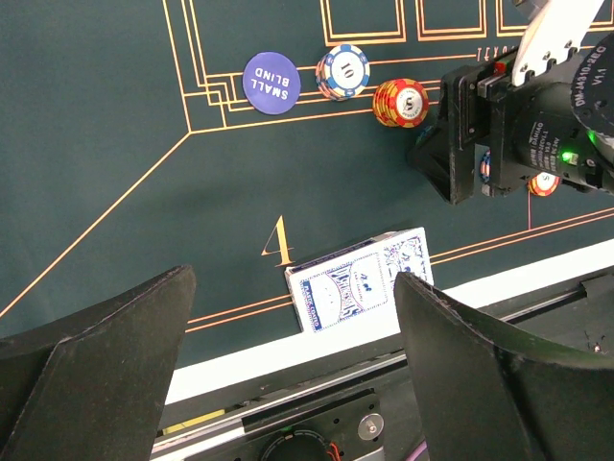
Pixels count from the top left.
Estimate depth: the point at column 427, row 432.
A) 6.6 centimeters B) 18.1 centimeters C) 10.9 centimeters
C
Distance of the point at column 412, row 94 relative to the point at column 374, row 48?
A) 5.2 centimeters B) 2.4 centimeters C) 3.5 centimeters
A
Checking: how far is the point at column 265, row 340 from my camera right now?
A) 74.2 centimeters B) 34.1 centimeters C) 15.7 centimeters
B
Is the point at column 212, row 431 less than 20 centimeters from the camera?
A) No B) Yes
A
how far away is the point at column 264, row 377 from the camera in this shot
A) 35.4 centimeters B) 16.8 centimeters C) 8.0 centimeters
A
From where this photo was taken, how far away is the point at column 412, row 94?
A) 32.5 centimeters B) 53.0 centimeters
A
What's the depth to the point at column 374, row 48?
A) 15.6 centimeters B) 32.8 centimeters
B
